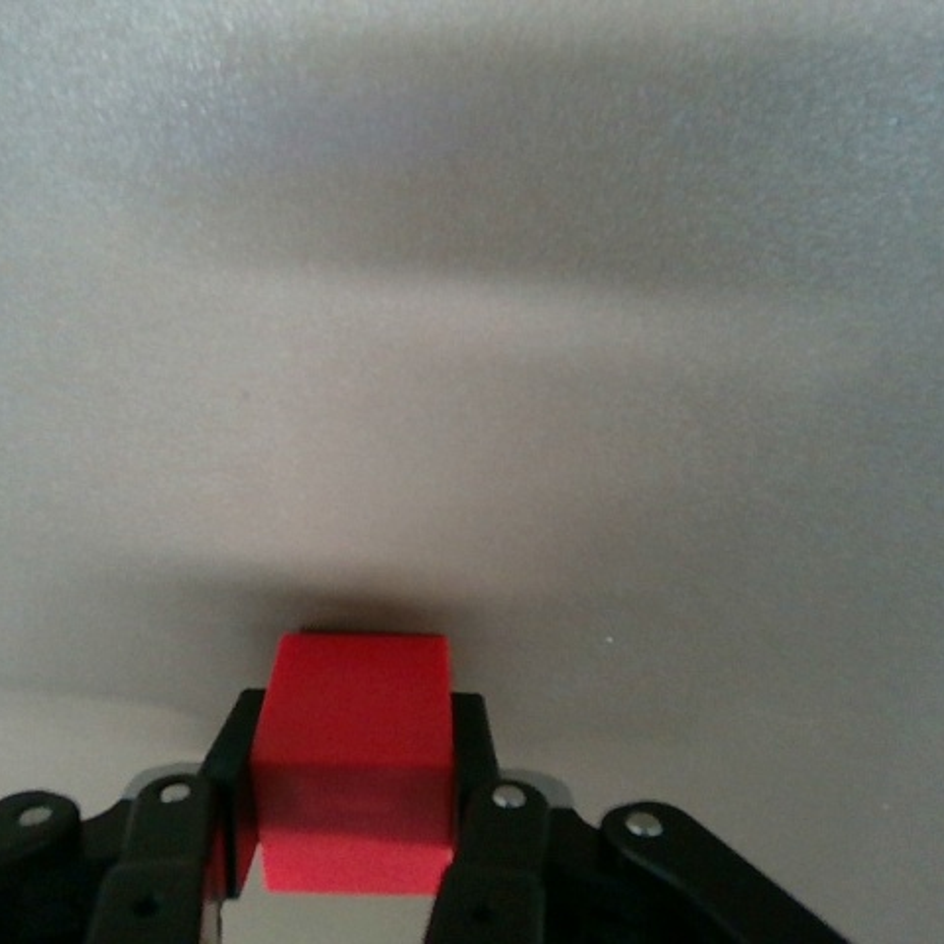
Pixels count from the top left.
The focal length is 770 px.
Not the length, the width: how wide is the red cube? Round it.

About 3cm, judging by the image.

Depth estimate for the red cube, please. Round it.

Approximately 13cm.

